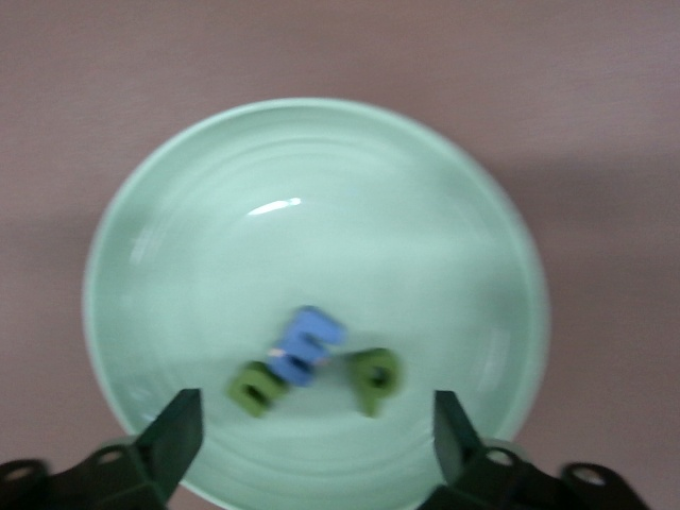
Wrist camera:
<question>Locate the green plate with one point.</question>
<answer><318, 118></answer>
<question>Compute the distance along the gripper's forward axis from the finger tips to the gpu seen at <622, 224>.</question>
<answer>Gpu not found.</answer>
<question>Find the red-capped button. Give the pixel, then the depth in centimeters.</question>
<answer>Not in view.</answer>
